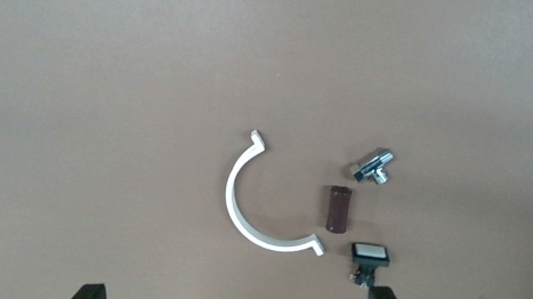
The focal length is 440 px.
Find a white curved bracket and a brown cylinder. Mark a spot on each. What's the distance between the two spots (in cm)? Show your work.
White curved bracket: pixel (259, 239), depth ≈ 63.5 cm
Brown cylinder: pixel (341, 195), depth ≈ 60.2 cm
Gap in the image plane ≈ 13.0 cm
Depth gap = 63.5 - 60.2 = 3.3 cm
Straight-line distance = sqrt(gap in the image plane^2 + depth gap^2) = sqrt(13.0^2 + 3.3^2) = 13.4 cm
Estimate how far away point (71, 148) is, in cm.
64.9
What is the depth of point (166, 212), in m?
0.659
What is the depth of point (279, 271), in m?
0.664
